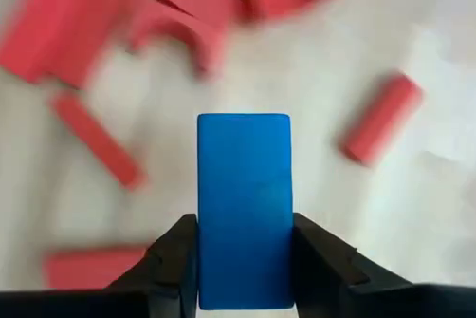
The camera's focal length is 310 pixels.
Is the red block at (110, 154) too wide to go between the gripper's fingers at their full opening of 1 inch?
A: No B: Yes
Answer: A
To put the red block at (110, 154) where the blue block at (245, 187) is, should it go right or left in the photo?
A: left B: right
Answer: B
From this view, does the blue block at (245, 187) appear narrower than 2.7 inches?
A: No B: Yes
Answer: B
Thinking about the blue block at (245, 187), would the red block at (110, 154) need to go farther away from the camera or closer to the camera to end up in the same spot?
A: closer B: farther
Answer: A
